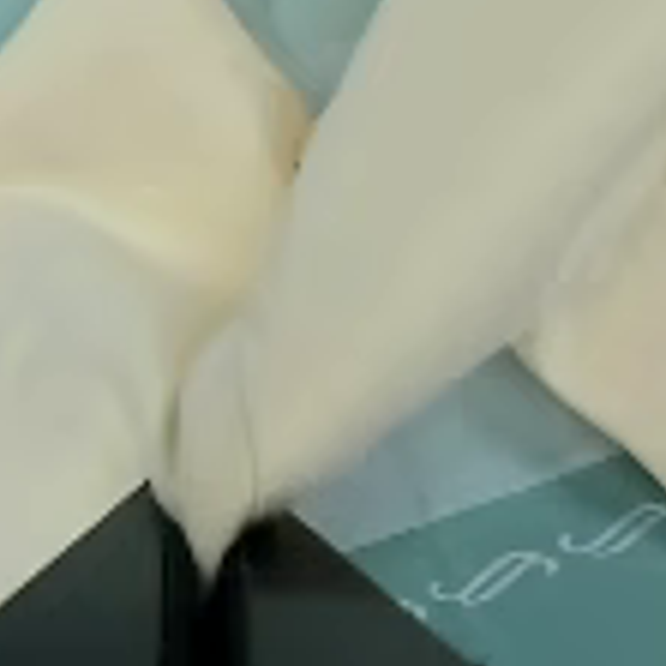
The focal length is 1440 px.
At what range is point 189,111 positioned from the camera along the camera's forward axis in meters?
0.319

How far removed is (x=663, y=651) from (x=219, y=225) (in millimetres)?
159

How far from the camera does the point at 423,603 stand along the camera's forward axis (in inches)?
13.94

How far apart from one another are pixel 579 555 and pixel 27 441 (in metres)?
0.141

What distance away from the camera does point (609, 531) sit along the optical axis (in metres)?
0.364

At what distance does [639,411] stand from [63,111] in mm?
156

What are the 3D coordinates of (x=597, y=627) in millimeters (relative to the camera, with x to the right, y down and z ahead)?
(65, 73, 365)

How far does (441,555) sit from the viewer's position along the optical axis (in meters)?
0.355

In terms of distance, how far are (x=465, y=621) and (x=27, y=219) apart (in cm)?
14.5

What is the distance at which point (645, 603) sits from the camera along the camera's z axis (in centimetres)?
36.8

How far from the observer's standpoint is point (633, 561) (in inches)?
14.42

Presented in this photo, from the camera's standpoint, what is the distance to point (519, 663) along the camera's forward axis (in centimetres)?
36.1

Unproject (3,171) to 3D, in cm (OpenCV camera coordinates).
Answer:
(-7.3, -3.6, 31.3)

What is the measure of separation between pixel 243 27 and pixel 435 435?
10.8cm

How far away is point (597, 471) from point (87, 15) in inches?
6.52

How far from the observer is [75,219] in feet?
1.015

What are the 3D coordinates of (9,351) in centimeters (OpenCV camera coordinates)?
(-7.0, 0.4, 31.0)

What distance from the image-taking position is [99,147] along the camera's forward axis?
31.6cm
